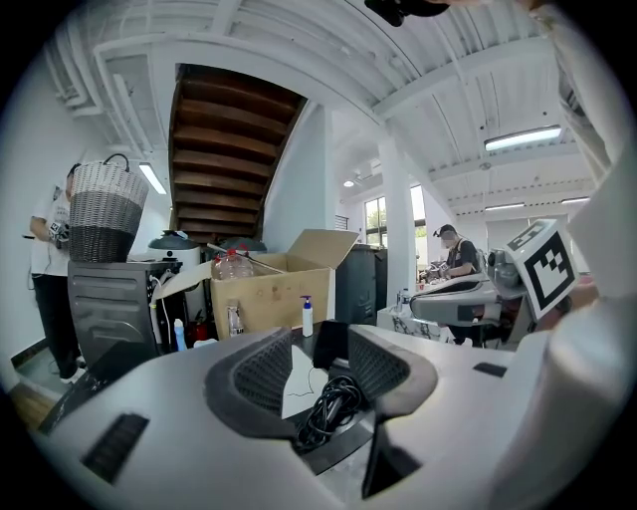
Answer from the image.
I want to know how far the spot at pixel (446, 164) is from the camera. The spot at pixel (446, 164) is at a depth of 81.2 inches.
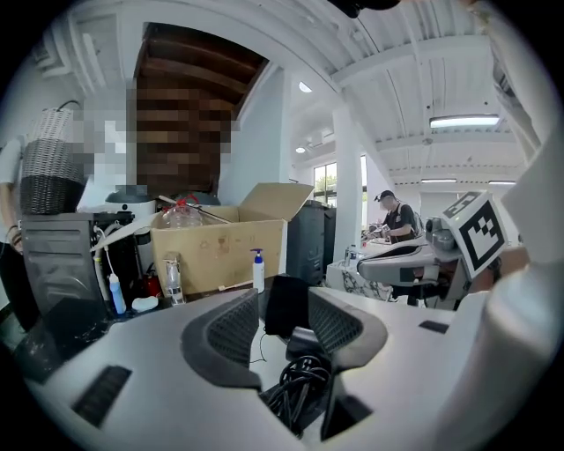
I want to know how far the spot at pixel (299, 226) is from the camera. The spot at pixel (299, 226) is at a depth of 44.7 inches.
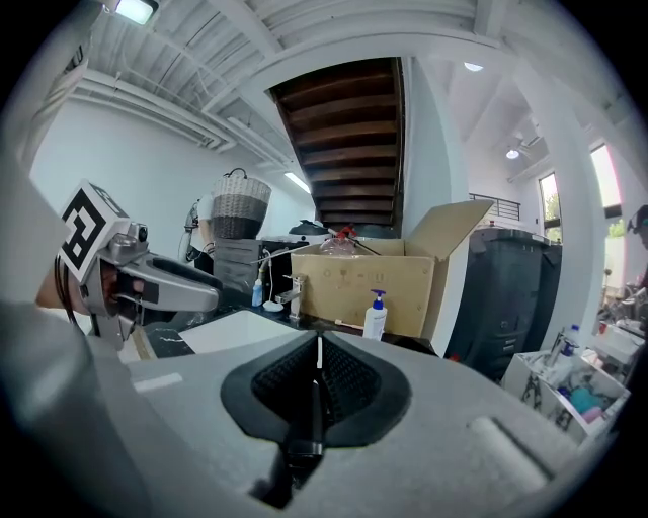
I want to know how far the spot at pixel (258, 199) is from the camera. The spot at pixel (258, 199) is at a depth of 38.0 inches.
